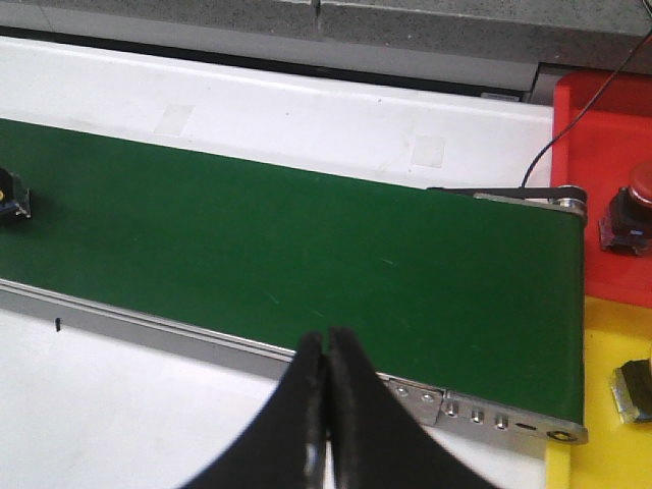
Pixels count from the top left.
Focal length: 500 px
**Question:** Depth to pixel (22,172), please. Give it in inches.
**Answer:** 17 in.

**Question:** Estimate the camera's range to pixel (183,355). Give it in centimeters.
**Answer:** I'd say 40 cm.

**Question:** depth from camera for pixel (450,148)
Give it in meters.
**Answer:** Depth: 0.49 m.

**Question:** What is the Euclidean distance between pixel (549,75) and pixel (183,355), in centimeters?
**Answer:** About 42 cm apart.

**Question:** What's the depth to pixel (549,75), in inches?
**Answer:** 19 in from the camera.

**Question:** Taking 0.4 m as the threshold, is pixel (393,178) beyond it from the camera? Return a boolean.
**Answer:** True

